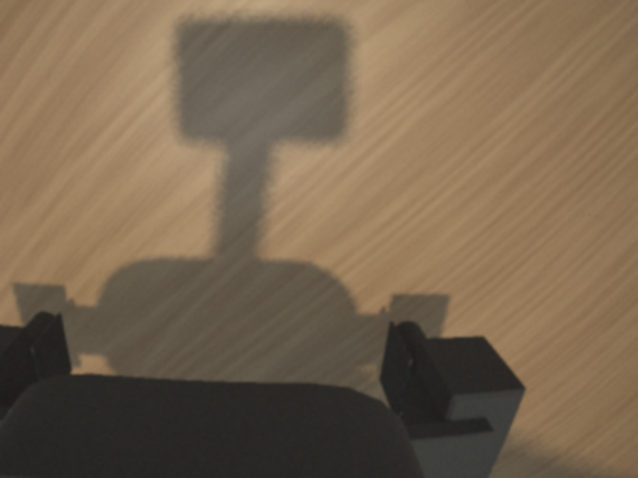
**Question:** How far does the arm still need to advance before the fingertips are even with the point at [14, 180] in centimeters? Round it. Write numbers in words.
**Answer:** One centimetre

**Question:** What's the vertical misalignment between the gripper heading and the point at [168, 124], seen in the wrist cam in centimeters? Round it. Write numbers in words.
**Answer:** Seven centimetres up

**Question:** In the wrist view, how should the gripper be shifted to sit in line with the point at [14, 180] in centimeters? Round it. Write numbers in words.
**Answer:** Seven centimetres left / six centimetres up

**Question:** Looking at this frame, should the TCP go left to align with the point at [168, 124]? Answer yes or no.
**Answer:** Yes

**Question:** How far is the point at [544, 379] from the end effector fingertips in centimeters? Round it. Write numbers in words.
**Answer:** Fourteen centimetres

